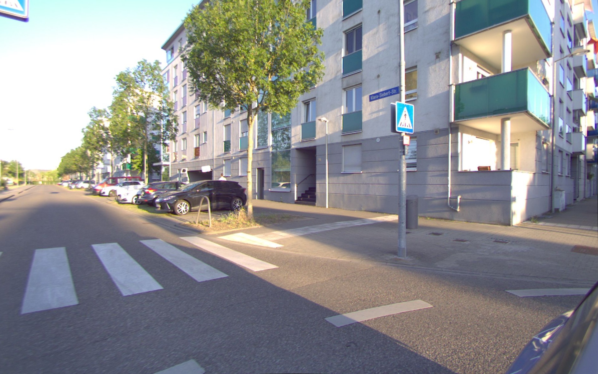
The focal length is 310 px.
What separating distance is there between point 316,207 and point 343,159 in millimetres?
2733

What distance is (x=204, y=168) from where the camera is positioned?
1100 inches

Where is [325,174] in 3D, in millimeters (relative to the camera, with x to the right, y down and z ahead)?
(1657, -486, 16778)

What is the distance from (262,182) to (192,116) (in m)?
14.0

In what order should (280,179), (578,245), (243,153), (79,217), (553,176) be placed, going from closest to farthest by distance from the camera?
(578,245), (79,217), (553,176), (280,179), (243,153)

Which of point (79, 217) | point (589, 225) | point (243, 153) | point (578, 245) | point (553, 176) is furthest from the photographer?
point (243, 153)

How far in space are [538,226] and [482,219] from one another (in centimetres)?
154

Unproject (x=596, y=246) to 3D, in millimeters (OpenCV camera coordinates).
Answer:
(7110, 1424, 7294)

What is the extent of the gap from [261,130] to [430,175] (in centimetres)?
1337

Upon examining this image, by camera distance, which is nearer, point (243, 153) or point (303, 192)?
point (303, 192)

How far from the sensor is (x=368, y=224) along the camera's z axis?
403 inches

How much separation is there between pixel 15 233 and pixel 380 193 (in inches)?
503

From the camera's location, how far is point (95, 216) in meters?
12.8

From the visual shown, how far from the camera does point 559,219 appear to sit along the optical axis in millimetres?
11300

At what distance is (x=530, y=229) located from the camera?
9.12 m

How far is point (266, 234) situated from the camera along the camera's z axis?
8701 mm

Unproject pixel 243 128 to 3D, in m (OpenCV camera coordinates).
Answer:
(-3.94, -4.08, 23.78)

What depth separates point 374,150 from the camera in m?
14.3

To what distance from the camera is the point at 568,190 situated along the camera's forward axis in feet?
61.0

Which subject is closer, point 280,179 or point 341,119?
point 341,119

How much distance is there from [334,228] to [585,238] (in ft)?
21.2

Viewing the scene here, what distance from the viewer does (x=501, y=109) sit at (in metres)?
9.86

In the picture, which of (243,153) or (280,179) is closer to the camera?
(280,179)
